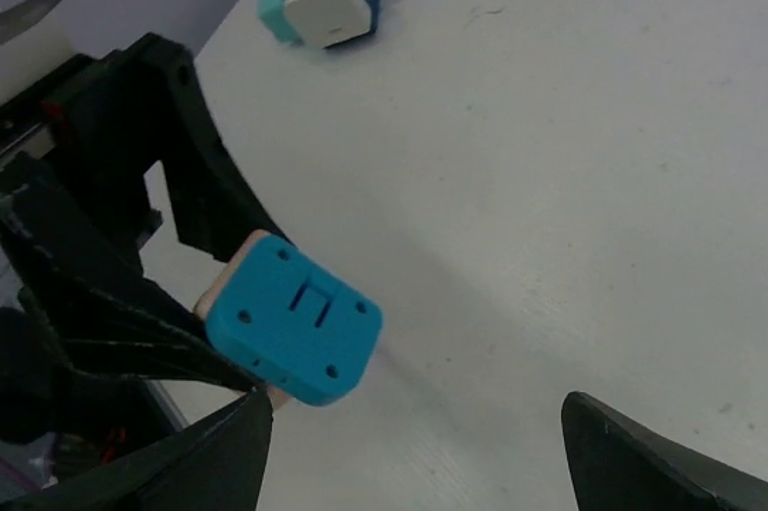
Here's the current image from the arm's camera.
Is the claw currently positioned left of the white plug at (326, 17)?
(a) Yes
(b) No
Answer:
b
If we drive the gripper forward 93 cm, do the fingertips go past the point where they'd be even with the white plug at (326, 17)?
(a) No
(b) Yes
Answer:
b
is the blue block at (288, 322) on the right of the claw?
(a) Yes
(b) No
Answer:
b
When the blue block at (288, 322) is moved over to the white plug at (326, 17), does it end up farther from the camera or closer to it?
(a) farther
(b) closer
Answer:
a
